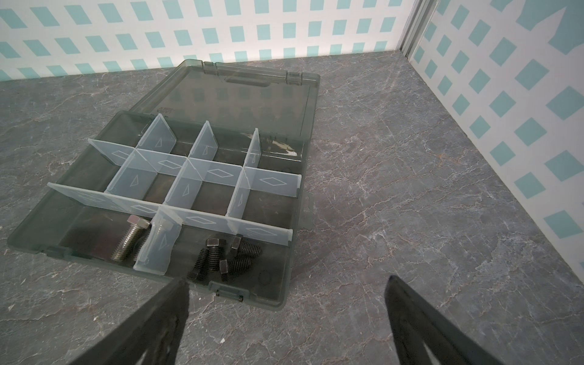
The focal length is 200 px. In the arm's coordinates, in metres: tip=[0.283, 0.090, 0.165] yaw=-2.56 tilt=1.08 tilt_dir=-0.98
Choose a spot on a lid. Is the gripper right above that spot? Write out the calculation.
Lid: pixel (238, 96)
Spot straight below the gripper: (287, 312)
Gap right in the image ≈ -0.096 m
Gap up in the image ≈ 0.341 m
Image right, in the arm's axes = (cos(yaw), sin(yaw)) = (cos(-2.56), sin(-2.56)) = (-0.836, -0.549)
Image up, in the arm's axes = (-sin(yaw), cos(yaw)) = (0.549, -0.836)
Move = gap right × image right + gap up × image up = -0.096 × (-0.836, -0.549) + 0.341 × (0.549, -0.836) = (0.267, -0.232) m
New position = tip + move = (0.283, 0.090) + (0.267, -0.232) = (0.550, -0.142) m
Length of the move = √(0.267² + (-0.232)²) = 0.354 m
Lined up (within 0.02 m)? 0.354 ≥ 0.02, so no
